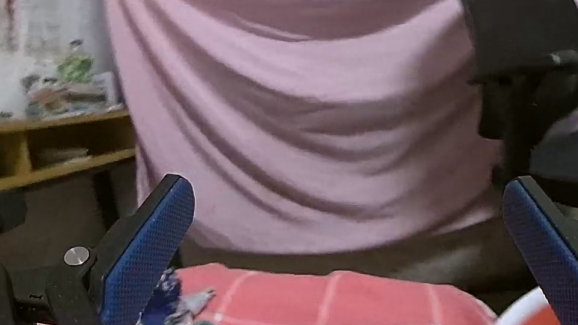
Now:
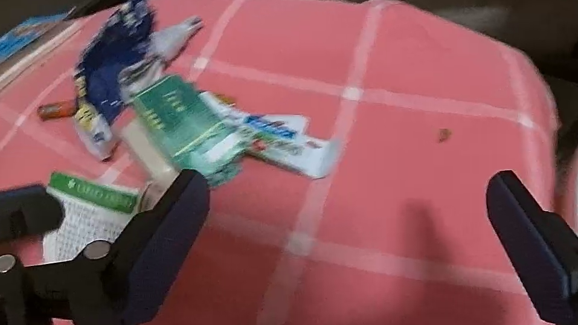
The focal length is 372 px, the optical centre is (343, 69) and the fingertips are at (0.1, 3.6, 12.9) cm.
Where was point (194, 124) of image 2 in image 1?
out of view
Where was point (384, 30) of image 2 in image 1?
[340, 291]
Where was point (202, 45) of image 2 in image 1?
[217, 306]
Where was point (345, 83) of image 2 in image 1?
out of view
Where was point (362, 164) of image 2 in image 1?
out of view
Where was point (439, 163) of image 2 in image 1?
out of view
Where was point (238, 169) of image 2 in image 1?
out of view
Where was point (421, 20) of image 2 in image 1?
[367, 281]
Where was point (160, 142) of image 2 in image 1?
out of view
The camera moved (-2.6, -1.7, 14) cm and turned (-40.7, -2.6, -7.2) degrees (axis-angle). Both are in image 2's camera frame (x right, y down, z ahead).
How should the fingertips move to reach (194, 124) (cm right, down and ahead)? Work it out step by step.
Match in image 1: out of view, so can't triangulate
Estimated depth ≈ 15.5 cm
Right of the camera ≈ -6.6 cm
Down from the camera ≈ 2.4 cm
From the fingertips = (right, down, depth) - fingertips = (-6.6, 2.4, 15.5) - (0.1, 3.6, 12.9) = (-6.7, -1.2, 2.6) cm
Is that point where the fingertips would close? no
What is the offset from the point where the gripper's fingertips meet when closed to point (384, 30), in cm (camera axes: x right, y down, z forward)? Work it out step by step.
Match in image 1: (340, 291)
Lens distortion: too large to triangulate
Estimated depth ≈ 25.3 cm
Right of the camera = (x - centre x) * depth / focal length = (384 - 343) * 25.3 / 372 = 2.8 cm
Down from the camera = (y - centre y) * depth / focal length = (30 - 69) * 25.3 / 372 = -2.7 cm
From the fingertips = (right, down, depth) - fingertips = (2.8, -2.7, 25.3) - (0.1, 3.6, 12.9) = (2.7, -6.3, 12.4) cm
Is that point where the fingertips would close? no
